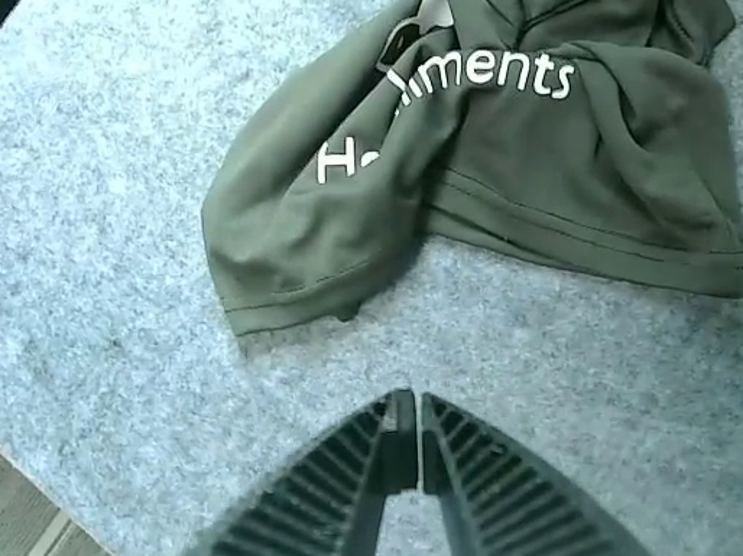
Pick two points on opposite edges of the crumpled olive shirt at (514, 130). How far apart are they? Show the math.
Physical size ≈ 21.9 cm
Endpoints: (227, 153), (727, 113)
Apparent size = √((727 - 227)² + (153 - 113)²) = 502 px
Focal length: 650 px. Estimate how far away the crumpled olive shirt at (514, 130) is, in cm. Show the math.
Distance from the camera = focal length × physical size / apparent size = 650 × 21.9 / 502 = 28.4 cm
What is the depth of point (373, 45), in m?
0.284
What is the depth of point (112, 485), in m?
0.309
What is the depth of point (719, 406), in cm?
27.2
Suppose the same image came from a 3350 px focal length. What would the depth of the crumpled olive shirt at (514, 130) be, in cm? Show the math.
Distance from the camera = focal length × physical size / apparent size = 3350 × 21.9 / 502 = 146.1 cm
